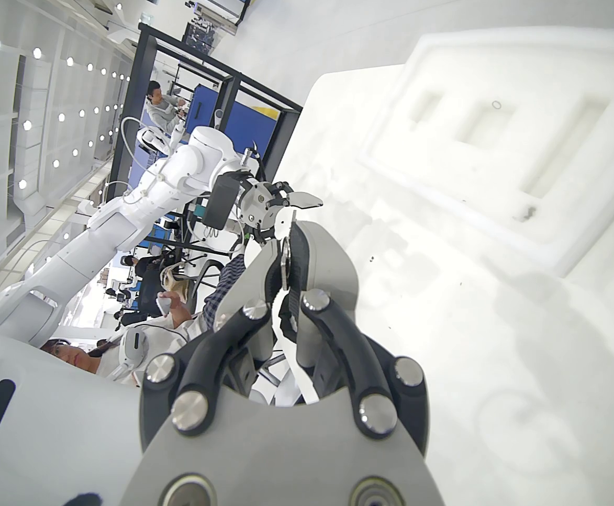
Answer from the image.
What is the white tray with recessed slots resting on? The white tray is resting on a white table.
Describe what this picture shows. A grey and black robot gripper reaches over a white table holding a white recessed tray, with another white robot arm and several people in a bright workspace behind it.
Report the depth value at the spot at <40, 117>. 12.0ft
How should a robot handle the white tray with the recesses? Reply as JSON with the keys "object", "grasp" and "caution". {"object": "white tray with recesses", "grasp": "grip it by its outer rim", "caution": "keep it level so that any small items in it don't slide out"}
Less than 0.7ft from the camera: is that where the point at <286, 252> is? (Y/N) Y
